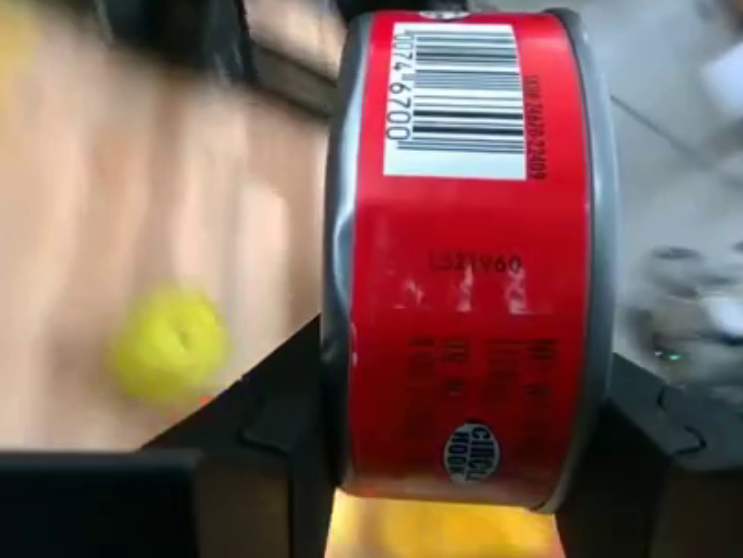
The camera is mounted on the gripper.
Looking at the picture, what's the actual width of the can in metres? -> It measures about 0.033 meters.
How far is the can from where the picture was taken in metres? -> 0.069 meters or so.
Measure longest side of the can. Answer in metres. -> Approximately 0.068 meters.
